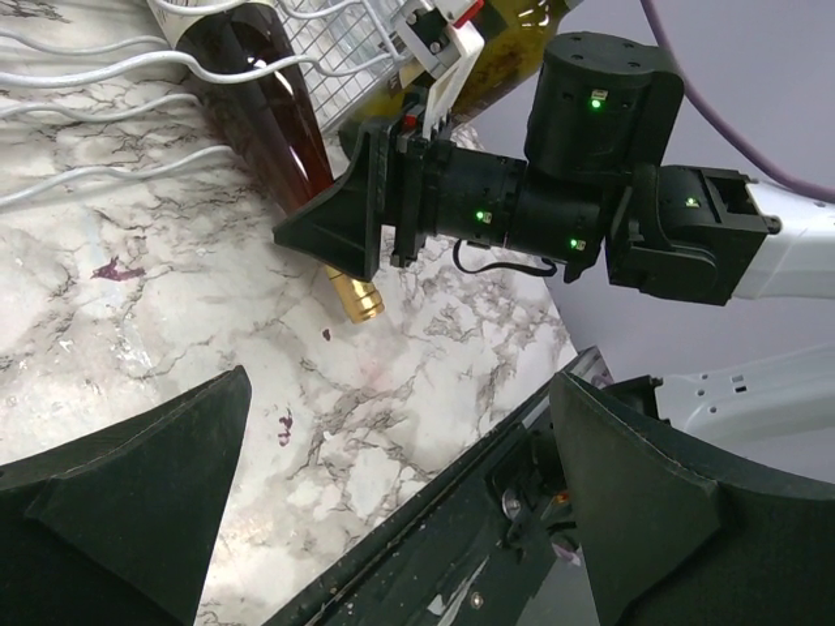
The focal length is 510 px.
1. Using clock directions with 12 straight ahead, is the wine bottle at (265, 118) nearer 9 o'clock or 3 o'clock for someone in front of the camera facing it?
3 o'clock
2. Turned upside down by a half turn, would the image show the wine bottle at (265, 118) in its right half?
yes
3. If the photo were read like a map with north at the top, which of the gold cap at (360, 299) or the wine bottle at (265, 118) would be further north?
the wine bottle
